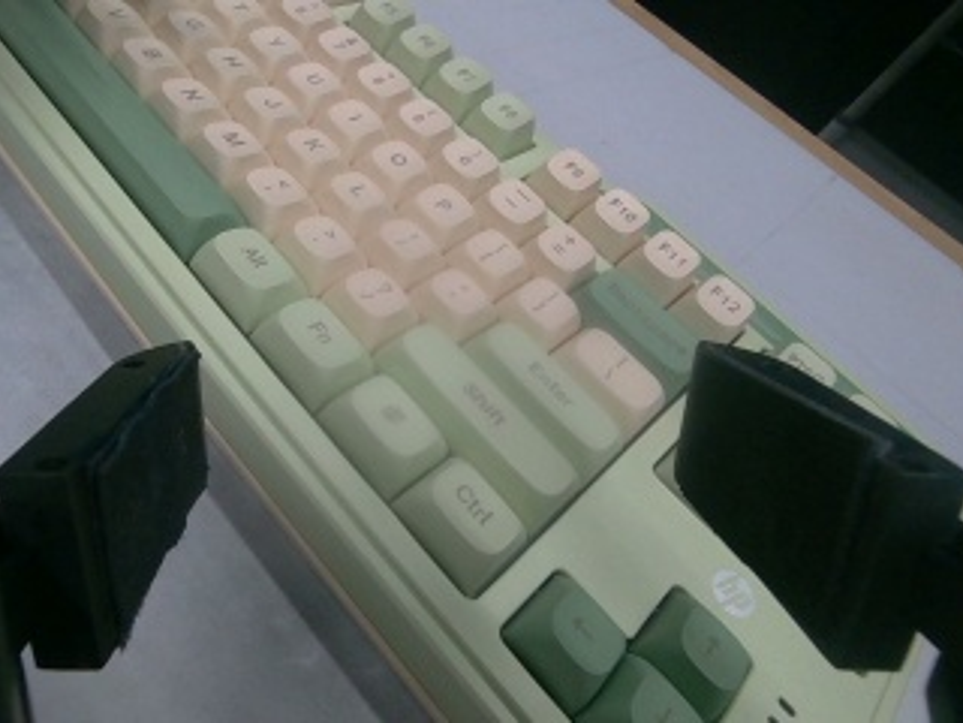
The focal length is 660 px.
Approaching the Ctrl key @ x=467, y=531 to sweep it apart from the green space bar: come at it from the left or right, in camera terms?
A. right
B. left
Answer:
B
Would turning the camera right swing it toward or away from the green space bar?
A. toward
B. away from
Answer:
B
When a scanner sweeps this picture from top to bottom, does it reach the green space bar later than the Ctrl key @ x=467, y=531?
A. no
B. yes
Answer:
A
